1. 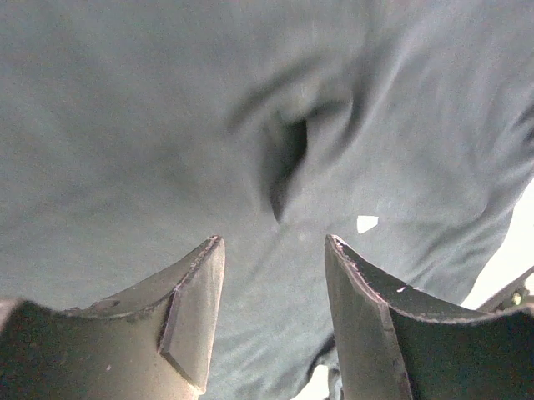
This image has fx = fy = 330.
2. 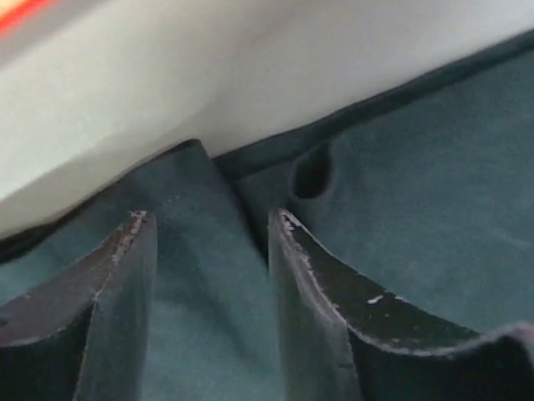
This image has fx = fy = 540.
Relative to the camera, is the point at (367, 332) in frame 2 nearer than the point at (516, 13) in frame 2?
yes
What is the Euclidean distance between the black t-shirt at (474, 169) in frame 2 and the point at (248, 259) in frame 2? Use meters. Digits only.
0.075
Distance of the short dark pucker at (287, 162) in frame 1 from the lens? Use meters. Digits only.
0.184
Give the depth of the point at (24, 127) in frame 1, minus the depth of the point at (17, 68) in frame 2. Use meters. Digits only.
-0.029
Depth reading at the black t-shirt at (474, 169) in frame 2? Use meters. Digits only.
0.170
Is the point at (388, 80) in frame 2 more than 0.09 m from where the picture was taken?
yes
